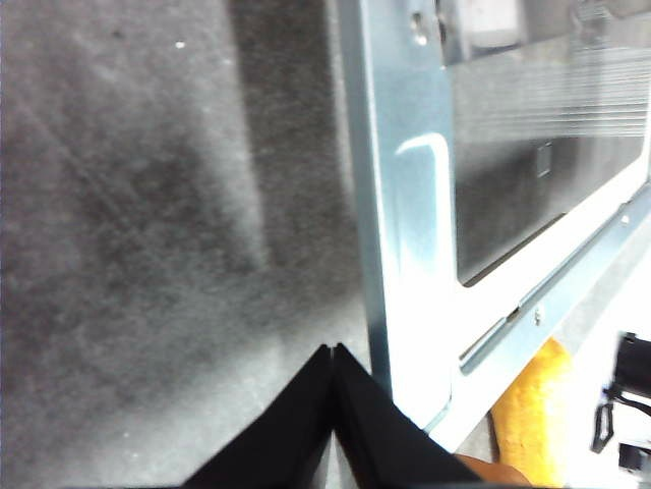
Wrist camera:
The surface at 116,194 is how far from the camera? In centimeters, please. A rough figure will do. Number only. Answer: 10
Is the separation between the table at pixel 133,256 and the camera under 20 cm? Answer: Yes
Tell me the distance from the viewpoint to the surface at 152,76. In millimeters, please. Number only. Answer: 100
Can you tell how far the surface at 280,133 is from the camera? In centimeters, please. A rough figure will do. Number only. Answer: 13
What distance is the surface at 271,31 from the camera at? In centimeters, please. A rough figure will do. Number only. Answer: 12
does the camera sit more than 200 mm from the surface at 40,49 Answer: No
